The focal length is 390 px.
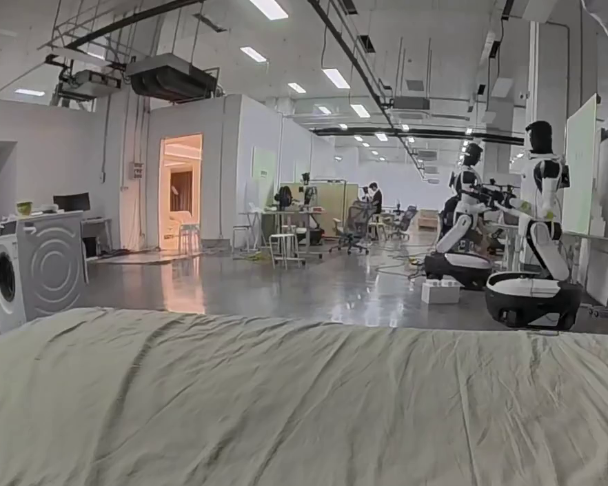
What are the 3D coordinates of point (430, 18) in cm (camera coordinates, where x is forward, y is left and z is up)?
(647.0, -199.9, 431.4)

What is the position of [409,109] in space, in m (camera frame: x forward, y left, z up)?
(7.539, -1.950, 2.761)

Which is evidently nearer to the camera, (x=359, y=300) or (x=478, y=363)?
(x=478, y=363)

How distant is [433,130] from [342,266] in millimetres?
3628

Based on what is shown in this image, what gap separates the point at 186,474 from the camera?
0.409 m

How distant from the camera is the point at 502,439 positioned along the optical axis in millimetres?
430

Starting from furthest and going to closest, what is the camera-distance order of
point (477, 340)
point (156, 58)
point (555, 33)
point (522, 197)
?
point (156, 58) > point (555, 33) > point (522, 197) > point (477, 340)

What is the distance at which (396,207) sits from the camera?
7140 mm

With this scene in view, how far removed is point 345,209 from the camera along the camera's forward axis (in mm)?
7110

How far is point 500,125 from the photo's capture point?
268.31 inches

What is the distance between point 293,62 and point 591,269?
6.668m

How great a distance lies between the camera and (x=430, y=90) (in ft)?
25.043

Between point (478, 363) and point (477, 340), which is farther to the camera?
point (477, 340)

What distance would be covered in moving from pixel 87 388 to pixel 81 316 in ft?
2.154

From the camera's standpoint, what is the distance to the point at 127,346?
0.898 meters

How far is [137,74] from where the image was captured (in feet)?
22.007

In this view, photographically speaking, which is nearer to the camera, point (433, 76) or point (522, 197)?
point (522, 197)

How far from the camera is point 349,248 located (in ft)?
22.232

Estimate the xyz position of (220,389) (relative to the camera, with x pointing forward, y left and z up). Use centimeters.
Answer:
(64.8, 15.4, -24.4)

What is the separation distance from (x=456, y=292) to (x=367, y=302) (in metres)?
0.829

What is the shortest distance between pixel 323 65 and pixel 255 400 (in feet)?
25.648

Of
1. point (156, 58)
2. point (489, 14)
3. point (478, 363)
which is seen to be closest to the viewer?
point (478, 363)

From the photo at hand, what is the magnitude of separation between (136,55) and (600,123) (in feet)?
25.654
